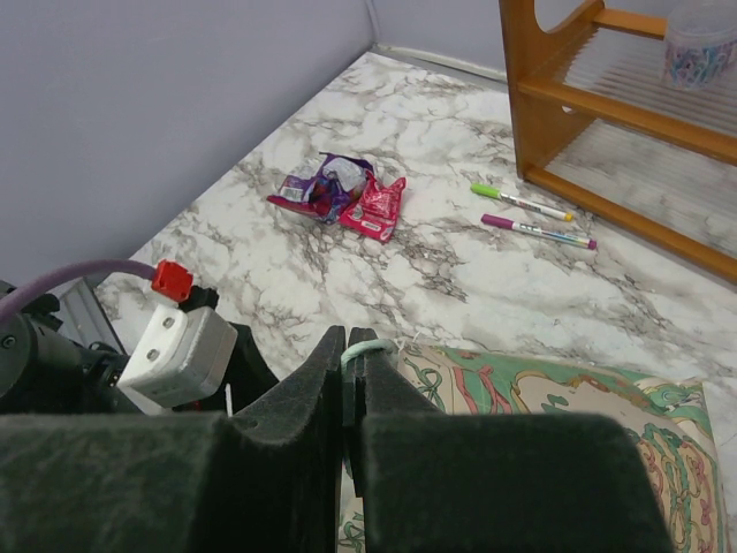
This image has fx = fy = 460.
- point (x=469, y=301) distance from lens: 54 cm
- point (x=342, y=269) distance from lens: 63 cm
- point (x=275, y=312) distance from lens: 63 cm
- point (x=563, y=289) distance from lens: 51 cm
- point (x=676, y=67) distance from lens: 40 cm
